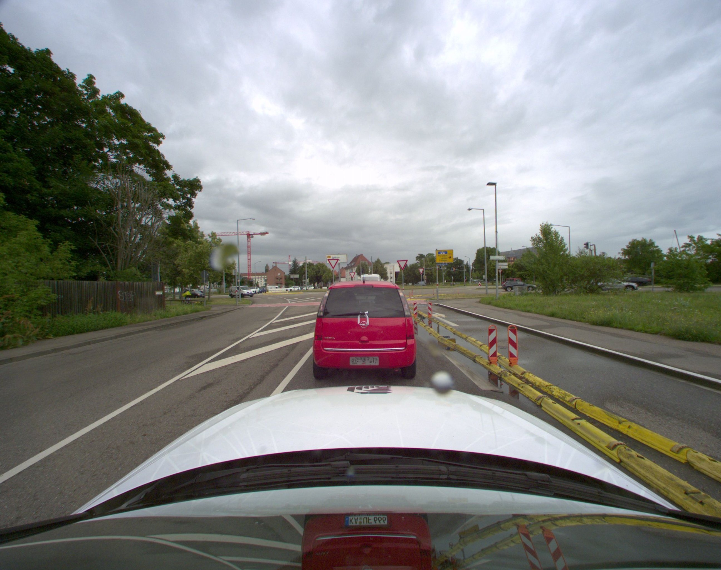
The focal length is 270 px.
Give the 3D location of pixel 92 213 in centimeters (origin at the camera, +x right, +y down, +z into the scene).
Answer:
(-1347, -340, 1330)

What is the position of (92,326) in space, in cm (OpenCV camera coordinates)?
(-1078, 166, 1064)

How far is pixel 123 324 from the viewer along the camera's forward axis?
12.2m

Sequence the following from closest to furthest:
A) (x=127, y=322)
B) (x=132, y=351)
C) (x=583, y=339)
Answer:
(x=583, y=339) → (x=132, y=351) → (x=127, y=322)

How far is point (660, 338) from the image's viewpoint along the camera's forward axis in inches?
249

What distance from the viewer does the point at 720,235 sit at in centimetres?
4095

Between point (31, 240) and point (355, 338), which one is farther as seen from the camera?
point (31, 240)

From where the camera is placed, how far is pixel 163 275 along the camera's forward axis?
16352 mm

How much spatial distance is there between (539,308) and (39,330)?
58.9 feet

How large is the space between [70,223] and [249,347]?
14917mm

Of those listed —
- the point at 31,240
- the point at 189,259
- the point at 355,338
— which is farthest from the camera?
the point at 189,259

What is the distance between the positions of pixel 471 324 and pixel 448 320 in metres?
1.28

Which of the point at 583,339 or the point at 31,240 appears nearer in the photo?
the point at 583,339

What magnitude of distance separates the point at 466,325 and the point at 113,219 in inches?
719

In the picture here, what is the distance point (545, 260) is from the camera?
2135 centimetres

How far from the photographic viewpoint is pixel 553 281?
21516mm

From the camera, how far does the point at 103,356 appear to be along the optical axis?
6.81m

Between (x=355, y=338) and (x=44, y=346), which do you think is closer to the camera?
(x=355, y=338)

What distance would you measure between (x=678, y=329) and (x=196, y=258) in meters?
39.9

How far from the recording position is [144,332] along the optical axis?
36.0 feet

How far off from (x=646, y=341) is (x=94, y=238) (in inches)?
911

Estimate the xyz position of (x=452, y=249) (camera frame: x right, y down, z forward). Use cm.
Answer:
(750, -292, 2335)

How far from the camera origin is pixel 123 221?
585 inches
